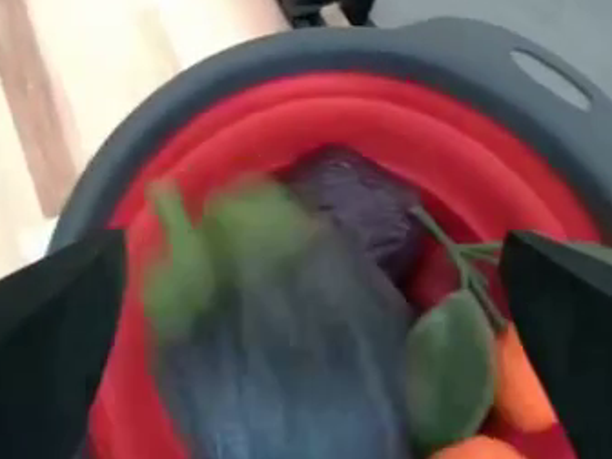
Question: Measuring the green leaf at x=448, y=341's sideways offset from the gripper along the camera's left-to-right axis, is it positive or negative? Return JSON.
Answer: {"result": "positive"}

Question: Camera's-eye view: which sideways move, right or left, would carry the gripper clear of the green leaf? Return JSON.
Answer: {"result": "left"}

